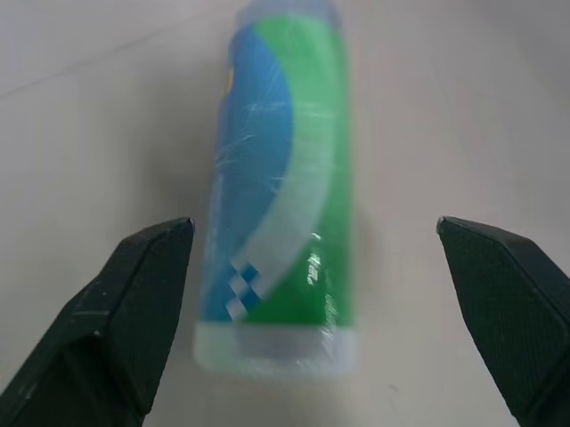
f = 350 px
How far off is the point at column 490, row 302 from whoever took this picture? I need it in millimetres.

I'd say 77 millimetres.

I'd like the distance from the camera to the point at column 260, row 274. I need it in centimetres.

Somewhere near 10.6 centimetres.

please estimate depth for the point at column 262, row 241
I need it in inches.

That's 4.3 inches.

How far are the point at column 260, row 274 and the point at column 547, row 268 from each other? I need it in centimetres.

About 7.0 centimetres apart.

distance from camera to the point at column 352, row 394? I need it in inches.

Its depth is about 4.4 inches.

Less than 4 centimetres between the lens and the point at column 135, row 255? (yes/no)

No

